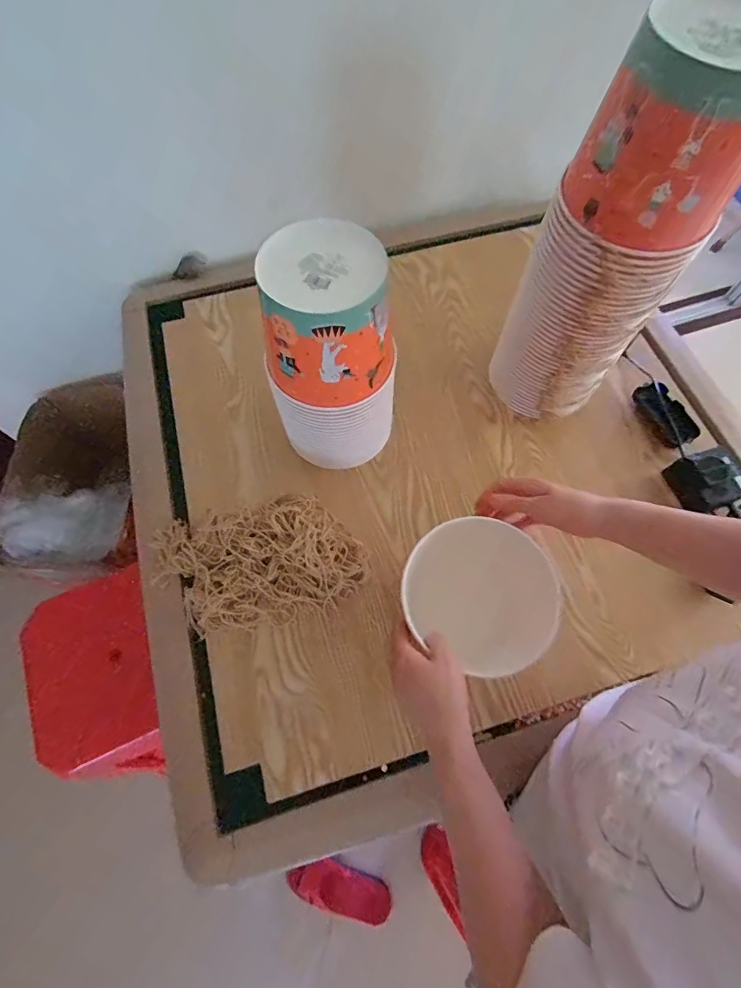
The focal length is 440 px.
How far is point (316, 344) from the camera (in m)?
0.48
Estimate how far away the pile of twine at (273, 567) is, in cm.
57.9
